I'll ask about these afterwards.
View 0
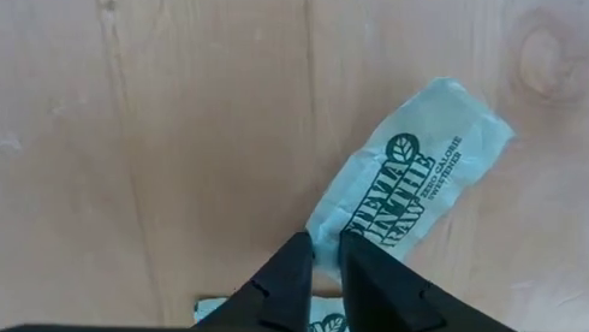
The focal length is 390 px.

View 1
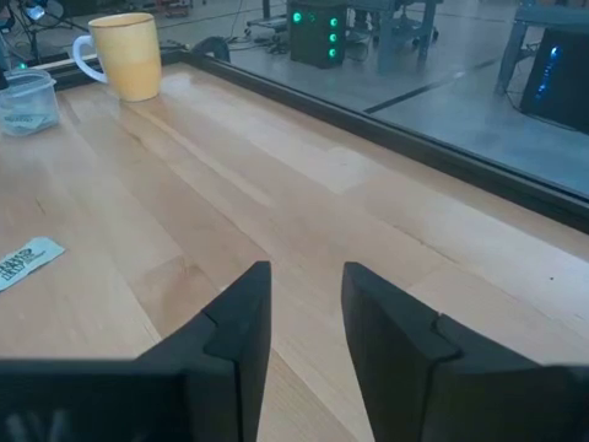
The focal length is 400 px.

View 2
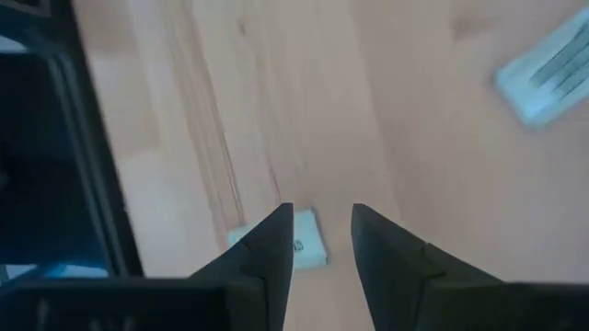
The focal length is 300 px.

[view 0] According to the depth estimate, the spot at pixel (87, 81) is 0.084 m from the camera.
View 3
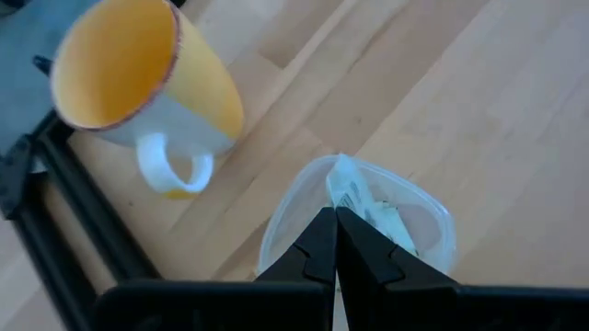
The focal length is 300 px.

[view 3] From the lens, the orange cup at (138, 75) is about 0.195 m away.
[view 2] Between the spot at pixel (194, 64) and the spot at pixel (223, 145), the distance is 0.055 m.
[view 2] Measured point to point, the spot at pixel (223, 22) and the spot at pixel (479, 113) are 0.155 m apart.
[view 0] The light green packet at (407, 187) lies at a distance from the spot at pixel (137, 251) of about 0.070 m.
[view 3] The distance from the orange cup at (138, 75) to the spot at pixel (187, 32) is 0.060 m.
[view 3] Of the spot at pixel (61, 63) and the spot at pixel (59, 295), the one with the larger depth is the spot at pixel (59, 295).
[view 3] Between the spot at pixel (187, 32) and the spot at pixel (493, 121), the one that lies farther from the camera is the spot at pixel (493, 121).
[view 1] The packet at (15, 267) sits 0.288 m from the camera.
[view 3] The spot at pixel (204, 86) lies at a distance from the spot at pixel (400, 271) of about 0.150 m.
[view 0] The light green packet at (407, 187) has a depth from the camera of 0.095 m.
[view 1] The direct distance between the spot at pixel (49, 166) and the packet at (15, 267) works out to 0.165 m.
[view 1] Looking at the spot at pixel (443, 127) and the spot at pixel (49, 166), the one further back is the spot at pixel (443, 127).
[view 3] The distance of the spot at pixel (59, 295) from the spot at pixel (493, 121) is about 0.348 m.
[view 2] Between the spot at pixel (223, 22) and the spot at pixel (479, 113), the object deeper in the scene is the spot at pixel (223, 22).
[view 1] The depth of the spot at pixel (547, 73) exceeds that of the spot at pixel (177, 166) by 2.188 m.
